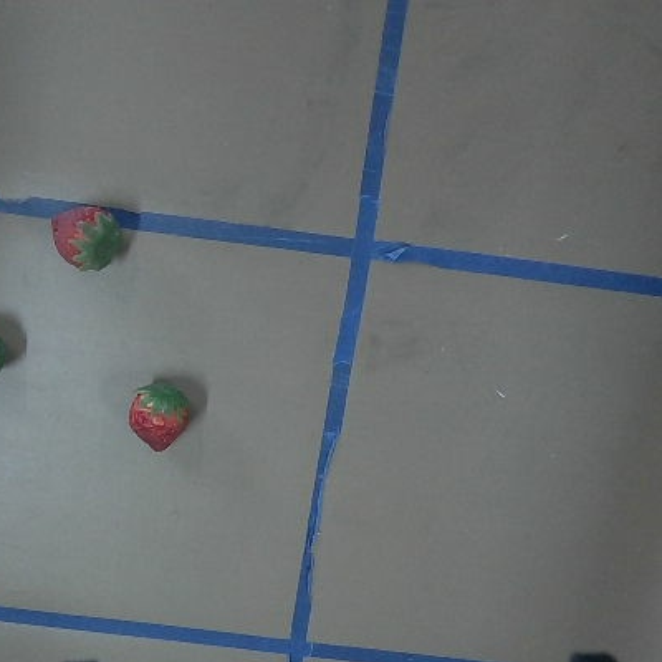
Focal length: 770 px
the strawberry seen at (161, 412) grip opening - 3.2 centimetres.
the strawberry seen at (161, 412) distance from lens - 39.3 centimetres.
